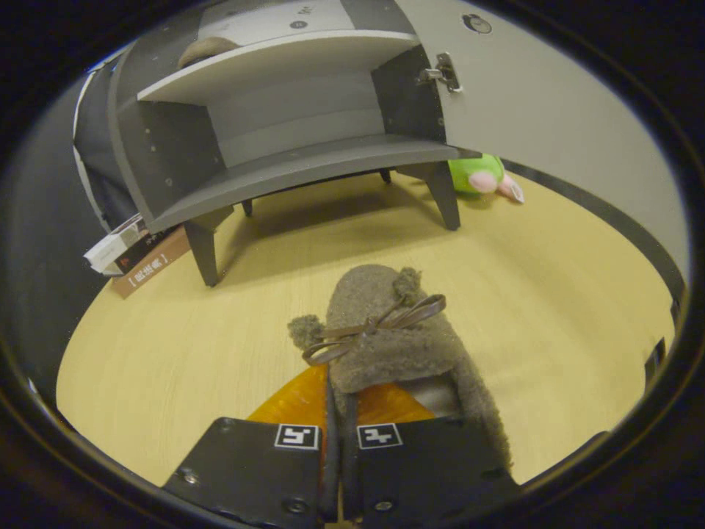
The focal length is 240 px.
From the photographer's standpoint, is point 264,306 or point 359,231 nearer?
point 264,306

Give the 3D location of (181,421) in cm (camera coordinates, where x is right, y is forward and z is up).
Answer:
(-14.0, 11.7, -14.9)

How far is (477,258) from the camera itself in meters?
0.24

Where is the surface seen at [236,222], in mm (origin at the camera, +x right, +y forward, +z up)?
(-239, 454, 104)

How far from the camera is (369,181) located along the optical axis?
0.54 m

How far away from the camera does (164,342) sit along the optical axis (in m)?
0.20

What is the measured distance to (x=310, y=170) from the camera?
0.19m

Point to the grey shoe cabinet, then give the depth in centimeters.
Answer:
(269, 117), 33.7 centimeters

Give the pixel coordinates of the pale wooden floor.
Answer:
(556, 293)

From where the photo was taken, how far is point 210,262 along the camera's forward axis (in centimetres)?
26.1

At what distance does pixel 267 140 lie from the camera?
0.36 meters

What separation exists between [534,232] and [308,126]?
1.382 feet

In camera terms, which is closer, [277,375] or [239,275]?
[277,375]

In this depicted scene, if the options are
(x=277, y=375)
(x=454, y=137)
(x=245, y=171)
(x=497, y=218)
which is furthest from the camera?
(x=497, y=218)

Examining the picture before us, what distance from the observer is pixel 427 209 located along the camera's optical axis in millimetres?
366

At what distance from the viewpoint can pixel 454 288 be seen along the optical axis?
213 mm

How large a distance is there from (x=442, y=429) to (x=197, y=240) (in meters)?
0.30

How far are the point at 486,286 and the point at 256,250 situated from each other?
0.30m

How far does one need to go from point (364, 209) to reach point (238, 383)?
1.110 ft
